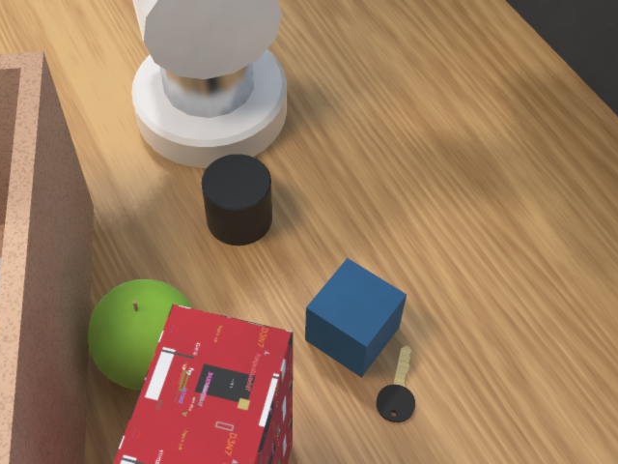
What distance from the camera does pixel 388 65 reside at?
78.1cm

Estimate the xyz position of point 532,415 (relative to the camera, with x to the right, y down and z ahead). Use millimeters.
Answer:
(152, 124, 603)

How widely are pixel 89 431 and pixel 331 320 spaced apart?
0.180 meters

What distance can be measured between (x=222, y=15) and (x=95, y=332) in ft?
0.745

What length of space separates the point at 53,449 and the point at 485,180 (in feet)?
1.298

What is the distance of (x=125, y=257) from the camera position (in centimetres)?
66.6

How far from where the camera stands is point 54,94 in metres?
0.573

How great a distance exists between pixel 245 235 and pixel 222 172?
0.051 metres

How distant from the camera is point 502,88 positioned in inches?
30.22

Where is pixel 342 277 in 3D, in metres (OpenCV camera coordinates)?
(0.023, 0.031, 0.603)

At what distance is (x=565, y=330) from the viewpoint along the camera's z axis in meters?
0.640

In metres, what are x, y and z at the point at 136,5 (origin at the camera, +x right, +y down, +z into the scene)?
(-0.119, -0.156, 0.603)

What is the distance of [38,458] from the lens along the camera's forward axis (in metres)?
0.459

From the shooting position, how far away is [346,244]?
2.220 ft

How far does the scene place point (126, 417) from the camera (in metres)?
0.596

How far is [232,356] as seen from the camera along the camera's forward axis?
0.440 m

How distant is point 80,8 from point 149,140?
186mm
